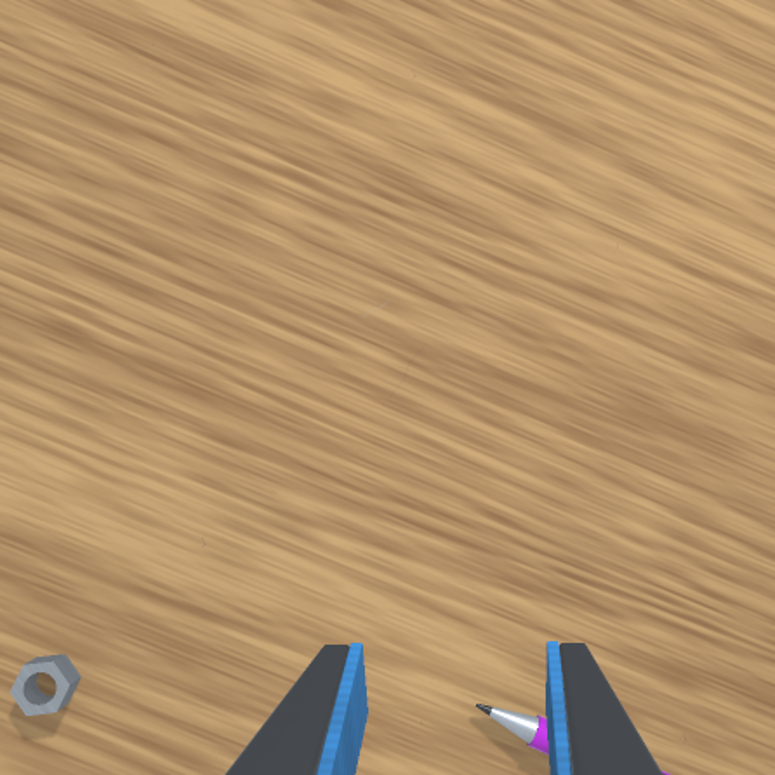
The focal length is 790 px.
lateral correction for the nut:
Left by 14 centimetres.
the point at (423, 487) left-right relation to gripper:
Left.
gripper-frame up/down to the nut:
Down by 7 centimetres.
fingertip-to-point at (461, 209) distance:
17 centimetres.
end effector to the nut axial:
8 centimetres.
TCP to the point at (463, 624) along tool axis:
10 centimetres.
